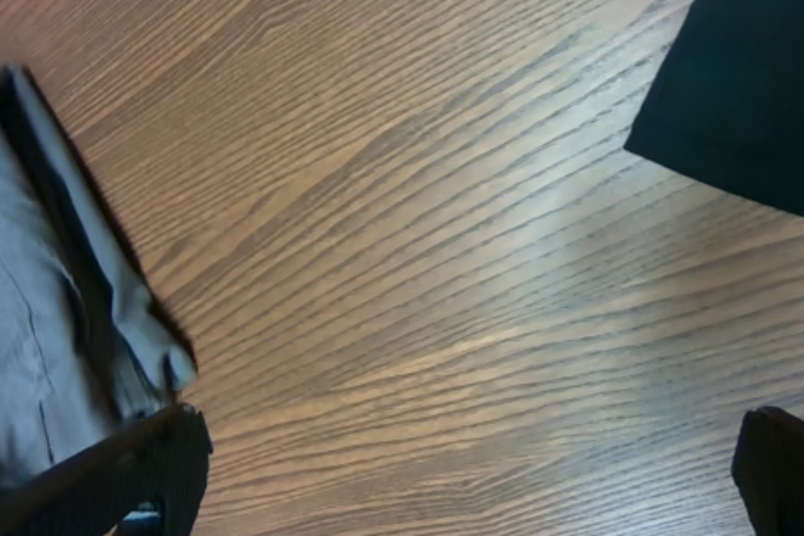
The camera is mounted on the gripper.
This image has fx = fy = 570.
<question>Would a 4.4 inches advance of the TCP along its approach vector fall short of the grey cloth at pixel (53, 359)?
A: No
B: Yes</question>
<answer>B</answer>
<question>Right or left: which way to slide the gripper toward the grey cloth at pixel (53, 359)?
A: left
B: right</question>
<answer>A</answer>
